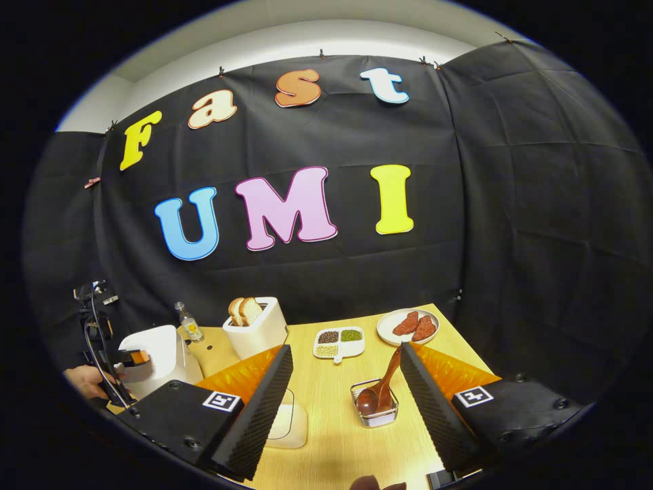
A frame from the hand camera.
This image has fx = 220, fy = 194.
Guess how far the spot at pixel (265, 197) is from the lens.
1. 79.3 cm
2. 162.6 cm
1. 79.3 cm
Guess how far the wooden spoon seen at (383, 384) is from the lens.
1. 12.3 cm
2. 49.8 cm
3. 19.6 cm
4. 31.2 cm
4. 31.2 cm
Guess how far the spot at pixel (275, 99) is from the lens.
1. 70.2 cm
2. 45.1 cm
1. 70.2 cm
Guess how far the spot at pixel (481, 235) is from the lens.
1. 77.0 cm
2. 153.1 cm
1. 77.0 cm
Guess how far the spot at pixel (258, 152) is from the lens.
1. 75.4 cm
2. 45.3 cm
1. 75.4 cm
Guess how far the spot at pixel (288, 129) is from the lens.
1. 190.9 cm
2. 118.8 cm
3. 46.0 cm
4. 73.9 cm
4. 73.9 cm
